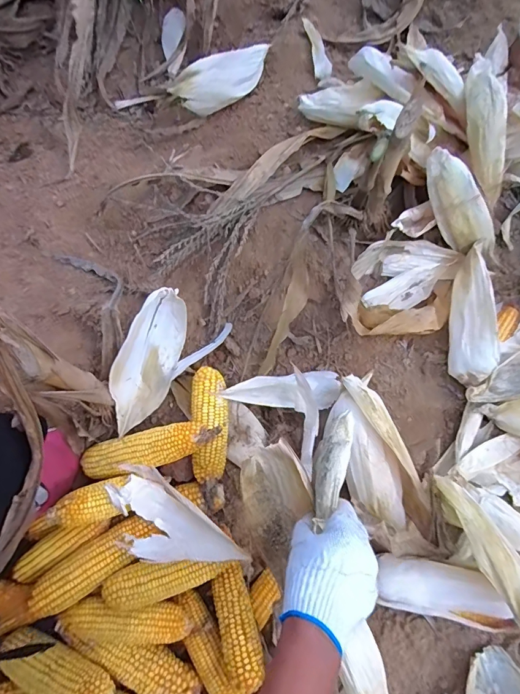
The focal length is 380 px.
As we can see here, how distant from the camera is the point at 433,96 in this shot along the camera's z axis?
64.7 cm

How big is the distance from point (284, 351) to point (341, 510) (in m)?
0.287

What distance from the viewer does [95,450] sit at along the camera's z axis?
55.0 cm

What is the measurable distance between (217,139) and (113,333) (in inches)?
17.51

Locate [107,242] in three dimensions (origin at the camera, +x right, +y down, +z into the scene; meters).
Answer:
(-0.251, -0.172, 0.632)

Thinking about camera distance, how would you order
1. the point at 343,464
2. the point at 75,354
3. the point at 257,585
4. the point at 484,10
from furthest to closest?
the point at 484,10
the point at 75,354
the point at 257,585
the point at 343,464

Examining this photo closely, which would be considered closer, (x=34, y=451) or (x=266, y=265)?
(x=34, y=451)

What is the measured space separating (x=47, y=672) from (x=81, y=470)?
0.232m

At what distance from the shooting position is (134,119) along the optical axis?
786 mm

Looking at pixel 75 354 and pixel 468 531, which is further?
pixel 75 354

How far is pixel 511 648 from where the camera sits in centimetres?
50.0

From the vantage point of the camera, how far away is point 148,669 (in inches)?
18.90

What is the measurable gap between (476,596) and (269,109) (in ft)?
2.752

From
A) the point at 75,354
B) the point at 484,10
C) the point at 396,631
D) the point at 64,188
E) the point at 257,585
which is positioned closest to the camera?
the point at 396,631

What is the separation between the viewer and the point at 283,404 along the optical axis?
58.3cm

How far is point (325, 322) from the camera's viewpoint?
62.0cm

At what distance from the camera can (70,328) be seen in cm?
58.8

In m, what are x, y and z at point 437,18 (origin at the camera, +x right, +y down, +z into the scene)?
(0.421, -0.780, 0.914)

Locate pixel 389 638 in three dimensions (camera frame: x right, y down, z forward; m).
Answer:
(0.162, 0.363, 0.480)

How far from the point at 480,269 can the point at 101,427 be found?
641 millimetres

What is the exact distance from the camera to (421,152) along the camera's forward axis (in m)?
0.640

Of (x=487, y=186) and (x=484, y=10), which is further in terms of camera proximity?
(x=484, y=10)

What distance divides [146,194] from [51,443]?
1.360ft
